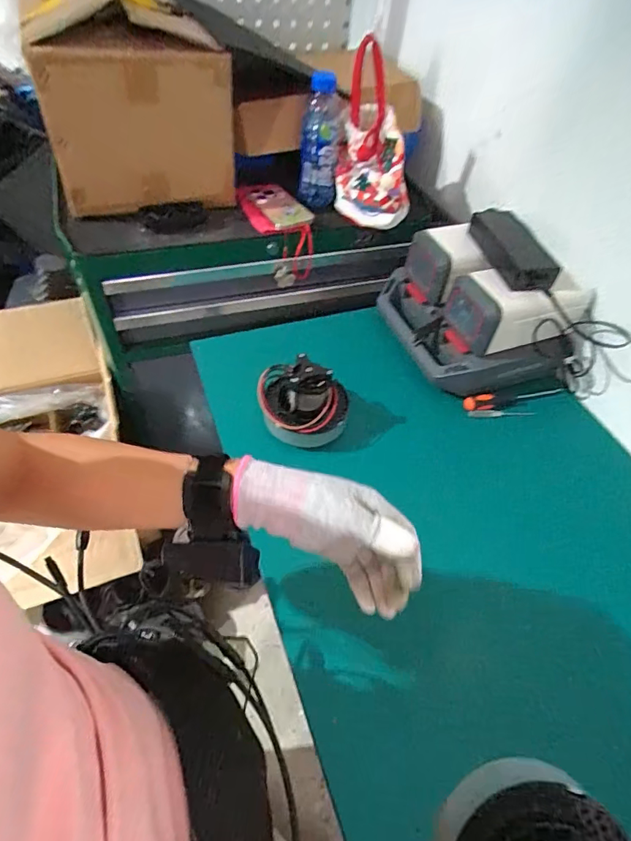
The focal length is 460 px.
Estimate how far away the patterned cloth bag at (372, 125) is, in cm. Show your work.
Opposite edges: (372, 33), (365, 228)
Actual size ~ 35.0 cm
Size in pixels = sqrt((372 - 365)**2 + (228 - 33)**2) = 195 px
Depth = focal length * actual size / size in pixels = 460 * 35.0 / 195 = 82.6 cm
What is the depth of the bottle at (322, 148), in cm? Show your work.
Opposite edges: (325, 70), (314, 211)
Actual size ~ 25.3 cm
Size in pixels = sqrt((325 - 314)**2 + (211 - 70)**2) = 141 px
Depth = focal length * actual size / size in pixels = 460 * 25.3 / 141 = 82.5 cm
